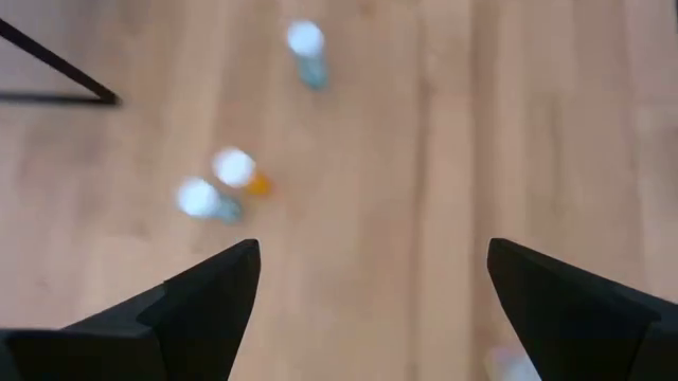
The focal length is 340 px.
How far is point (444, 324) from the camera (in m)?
0.275
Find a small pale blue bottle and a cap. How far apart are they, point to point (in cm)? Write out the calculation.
Small pale blue bottle: pixel (304, 36), depth ≈ 26.0 cm
Cap: pixel (198, 199), depth ≈ 24.2 cm
Gap across the image ≈ 14.4 cm
Depth gap = 26.0 - 24.2 = 1.8 cm
Straight-line distance = √(gap across the image² + depth gap²) = √(14.4² + 1.8²) = 14.5 cm
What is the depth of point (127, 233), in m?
0.305
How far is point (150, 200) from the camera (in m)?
0.309
